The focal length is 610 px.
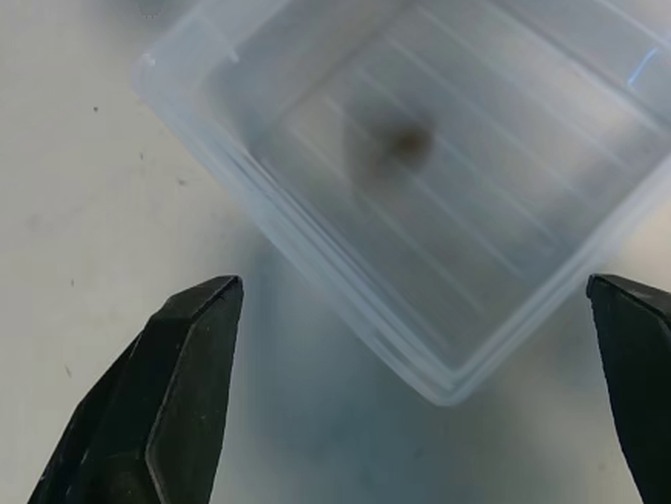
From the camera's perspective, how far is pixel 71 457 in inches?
3.18

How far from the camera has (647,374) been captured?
96 mm

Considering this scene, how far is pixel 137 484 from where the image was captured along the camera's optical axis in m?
0.080

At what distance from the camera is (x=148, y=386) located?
0.296 feet

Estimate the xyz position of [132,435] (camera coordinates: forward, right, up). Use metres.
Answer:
(0.082, -0.027, -0.025)

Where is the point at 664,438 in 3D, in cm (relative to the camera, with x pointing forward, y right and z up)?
(8.9, 5.0, -2.8)

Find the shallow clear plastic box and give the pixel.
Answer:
[461, 149]

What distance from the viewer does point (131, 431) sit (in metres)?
0.082

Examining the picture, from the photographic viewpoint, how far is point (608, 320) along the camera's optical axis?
11.2 centimetres

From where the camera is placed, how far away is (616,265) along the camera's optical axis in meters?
0.150

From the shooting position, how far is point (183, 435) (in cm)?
9.2
